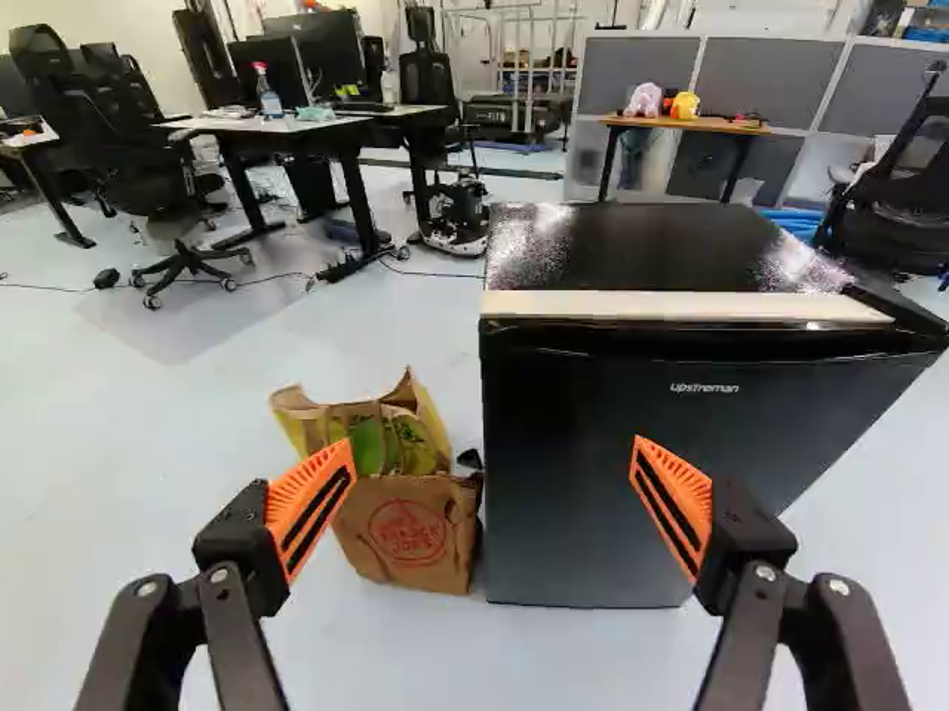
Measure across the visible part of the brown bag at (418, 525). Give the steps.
Actual size ≈ 52.9 cm
Endpoints: (357, 403), (452, 592)
Apparent size = sqrt((452 - 357)^2 + (592 - 403)^2) = 212 px
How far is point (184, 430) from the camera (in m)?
1.26
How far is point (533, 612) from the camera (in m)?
0.84
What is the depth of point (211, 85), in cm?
371.7
